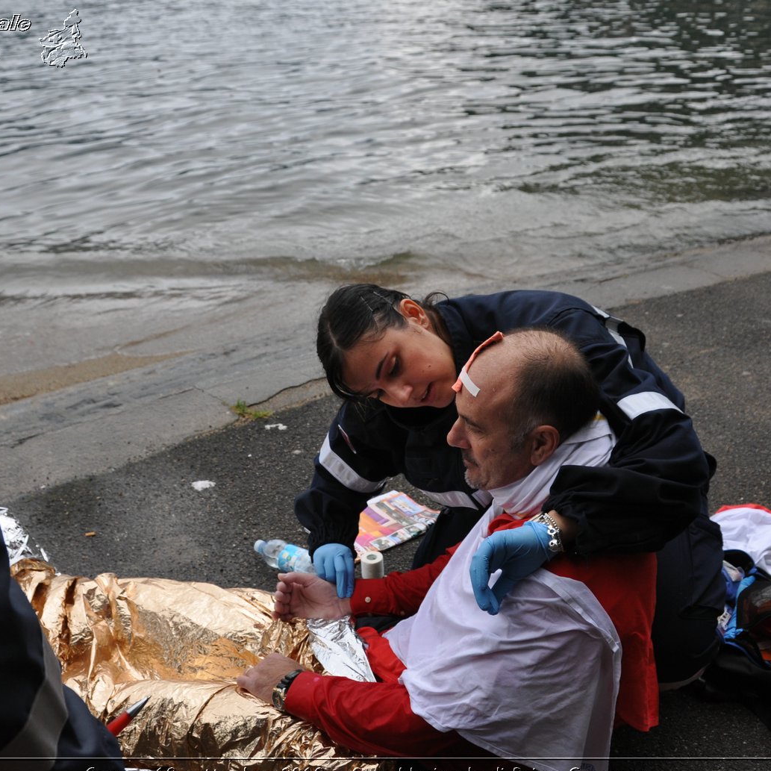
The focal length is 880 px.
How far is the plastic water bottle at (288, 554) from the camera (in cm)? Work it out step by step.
Endpoints: (253, 546), (314, 567)
True size: about 21.6 cm
Size in pixels = sqrt((314 - 253)^2 + (567 - 546)^2) = 65 px
Depth = focal length * true size / size in pixels = 880 * 21.6 / 65 = 292.4 cm
